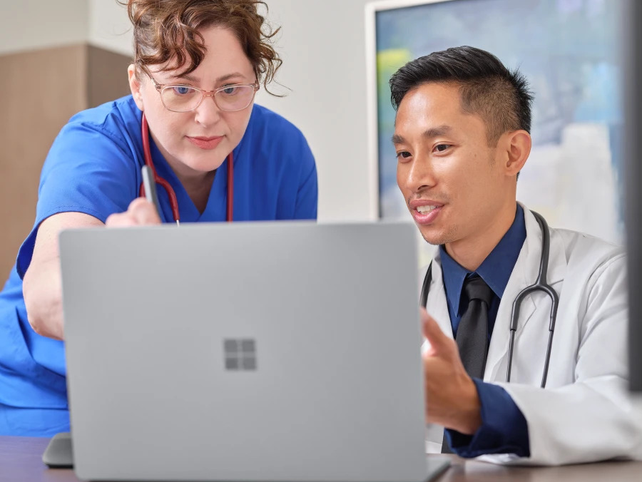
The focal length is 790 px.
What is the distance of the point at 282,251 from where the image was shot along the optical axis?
740 millimetres

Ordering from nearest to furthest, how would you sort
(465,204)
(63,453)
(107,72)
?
(63,453)
(465,204)
(107,72)

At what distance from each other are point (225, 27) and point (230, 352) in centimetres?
72

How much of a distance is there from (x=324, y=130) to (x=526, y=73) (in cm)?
74

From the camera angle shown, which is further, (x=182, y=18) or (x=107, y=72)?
(x=107, y=72)

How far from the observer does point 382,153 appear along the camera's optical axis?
274 centimetres

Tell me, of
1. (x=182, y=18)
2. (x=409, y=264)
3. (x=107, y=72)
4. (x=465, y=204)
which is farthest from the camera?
(x=107, y=72)

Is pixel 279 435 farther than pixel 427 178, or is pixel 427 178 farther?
pixel 427 178

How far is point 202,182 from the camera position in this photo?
1.53 metres

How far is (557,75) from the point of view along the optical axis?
247 centimetres

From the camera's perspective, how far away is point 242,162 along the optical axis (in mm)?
1559

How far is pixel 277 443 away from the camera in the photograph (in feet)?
2.51

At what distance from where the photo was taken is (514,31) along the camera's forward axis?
2535mm

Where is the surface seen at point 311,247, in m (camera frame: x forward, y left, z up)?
(0.74, 0.01, -0.01)

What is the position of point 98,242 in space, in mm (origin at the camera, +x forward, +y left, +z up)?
(769, 215, -2)

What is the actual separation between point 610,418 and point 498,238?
651 mm

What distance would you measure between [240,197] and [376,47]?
1.37 metres

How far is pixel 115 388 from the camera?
2.57 feet

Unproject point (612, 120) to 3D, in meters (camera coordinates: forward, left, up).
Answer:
(2.43, -0.89, 0.37)

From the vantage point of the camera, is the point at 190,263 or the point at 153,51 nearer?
the point at 190,263

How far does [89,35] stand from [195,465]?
287 cm

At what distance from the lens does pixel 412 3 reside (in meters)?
2.67

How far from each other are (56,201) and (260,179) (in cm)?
50
